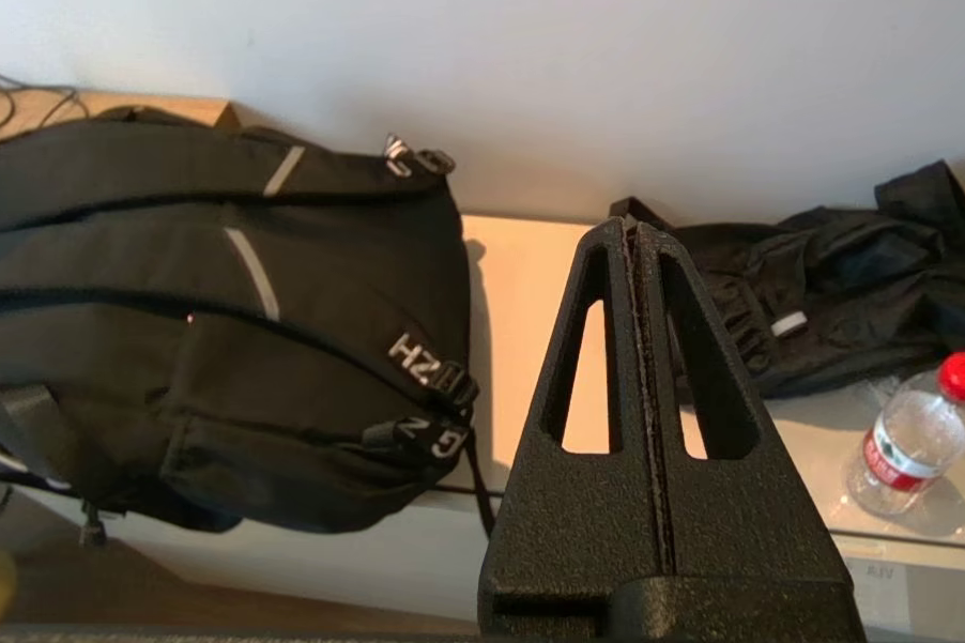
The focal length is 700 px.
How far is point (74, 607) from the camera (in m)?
1.128
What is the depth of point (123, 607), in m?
1.125
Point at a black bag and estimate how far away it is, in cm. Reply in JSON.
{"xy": [180, 325], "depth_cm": 47.8}
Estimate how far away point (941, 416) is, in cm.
50.3
